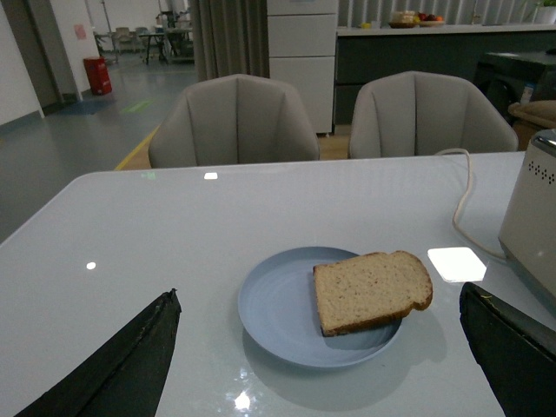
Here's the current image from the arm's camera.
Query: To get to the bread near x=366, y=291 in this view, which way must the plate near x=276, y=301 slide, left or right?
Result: right
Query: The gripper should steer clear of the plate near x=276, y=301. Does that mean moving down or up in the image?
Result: up
